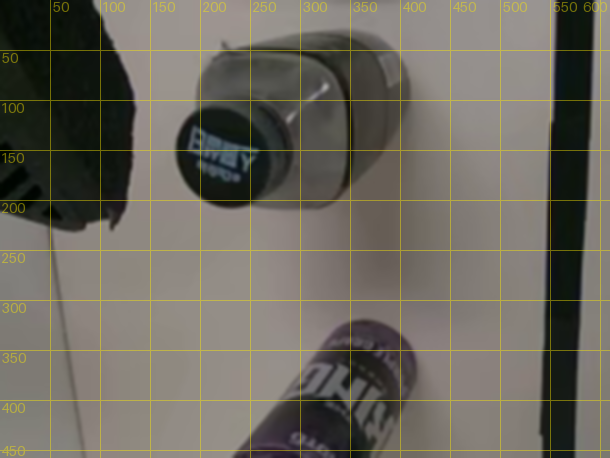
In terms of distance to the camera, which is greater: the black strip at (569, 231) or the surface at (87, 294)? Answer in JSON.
{"value": "surface at (87, 294)"}
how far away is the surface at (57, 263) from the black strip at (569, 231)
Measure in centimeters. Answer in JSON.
{"value_cm": 31.5}
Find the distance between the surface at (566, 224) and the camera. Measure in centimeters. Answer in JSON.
{"value_cm": 46.6}
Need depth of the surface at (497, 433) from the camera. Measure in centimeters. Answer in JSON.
{"value_cm": 51.5}
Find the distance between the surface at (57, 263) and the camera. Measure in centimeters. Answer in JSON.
{"value_cm": 58.5}
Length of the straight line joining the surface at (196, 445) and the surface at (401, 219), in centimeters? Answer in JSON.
{"value_cm": 21.1}
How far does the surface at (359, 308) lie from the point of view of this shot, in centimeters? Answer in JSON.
{"value_cm": 52.1}
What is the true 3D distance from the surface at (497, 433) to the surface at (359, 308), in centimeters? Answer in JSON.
{"value_cm": 10.7}
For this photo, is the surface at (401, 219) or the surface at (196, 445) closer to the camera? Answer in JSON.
{"value": "surface at (401, 219)"}
